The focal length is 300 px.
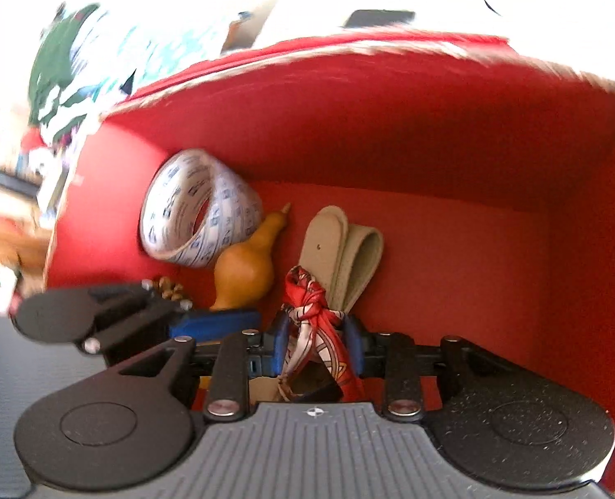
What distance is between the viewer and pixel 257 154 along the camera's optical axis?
0.587ft

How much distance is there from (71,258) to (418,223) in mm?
230

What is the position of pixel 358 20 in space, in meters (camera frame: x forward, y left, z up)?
(0.238, -0.048, 0.225)

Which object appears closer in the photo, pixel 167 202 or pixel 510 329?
pixel 510 329

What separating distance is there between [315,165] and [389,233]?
61 mm

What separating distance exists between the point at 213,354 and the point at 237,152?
136mm

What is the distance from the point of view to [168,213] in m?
0.222

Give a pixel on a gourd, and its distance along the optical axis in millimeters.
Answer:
(245, 264), 177 millimeters

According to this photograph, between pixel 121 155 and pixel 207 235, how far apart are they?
0.091m

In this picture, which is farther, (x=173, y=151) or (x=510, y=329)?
(x=173, y=151)

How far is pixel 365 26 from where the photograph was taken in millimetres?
231

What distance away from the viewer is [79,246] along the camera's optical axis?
0.168m

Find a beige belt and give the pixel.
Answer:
(348, 248)

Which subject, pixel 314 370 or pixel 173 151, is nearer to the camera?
pixel 314 370

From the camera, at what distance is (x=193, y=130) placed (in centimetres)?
15.9

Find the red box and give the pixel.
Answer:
[439,141]

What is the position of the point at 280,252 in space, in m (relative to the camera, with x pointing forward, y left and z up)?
(0.208, 0.018, -0.002)

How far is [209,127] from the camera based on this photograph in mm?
152

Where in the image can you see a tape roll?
(200, 211)

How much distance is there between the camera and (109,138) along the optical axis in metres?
0.167

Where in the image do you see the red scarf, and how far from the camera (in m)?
(315, 306), 0.127 m

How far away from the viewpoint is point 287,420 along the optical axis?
0.176 ft
